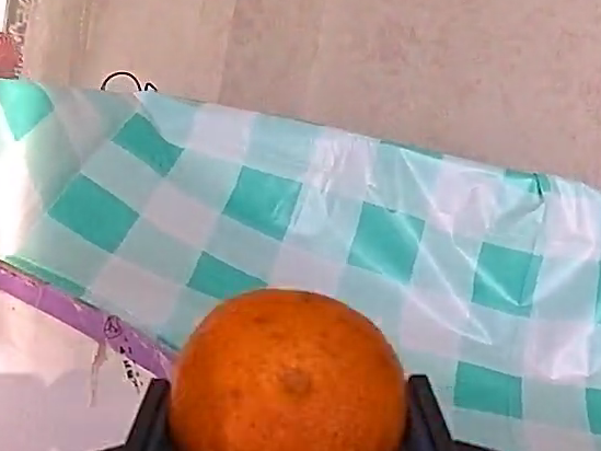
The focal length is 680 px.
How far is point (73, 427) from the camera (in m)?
0.29
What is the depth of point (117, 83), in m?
1.14
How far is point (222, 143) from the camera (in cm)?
61.1
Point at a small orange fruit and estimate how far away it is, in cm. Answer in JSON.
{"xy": [285, 407], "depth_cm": 10.0}
